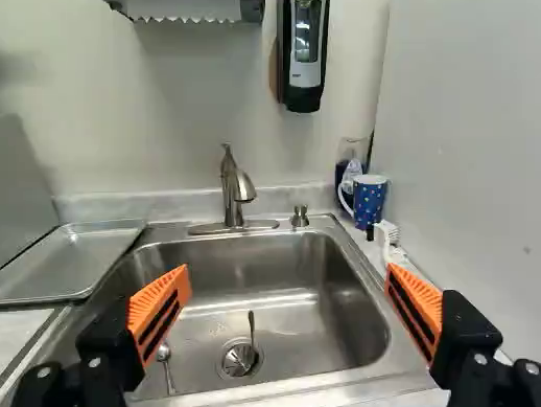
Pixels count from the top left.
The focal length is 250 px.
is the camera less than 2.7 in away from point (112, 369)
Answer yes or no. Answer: no
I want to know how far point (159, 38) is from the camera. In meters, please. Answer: around 0.644 m
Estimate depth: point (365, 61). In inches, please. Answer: around 27.1 in
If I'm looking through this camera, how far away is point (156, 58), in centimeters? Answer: around 65.9 cm
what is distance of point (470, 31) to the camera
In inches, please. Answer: around 15.2 in
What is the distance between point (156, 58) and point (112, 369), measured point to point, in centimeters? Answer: around 73.7 cm
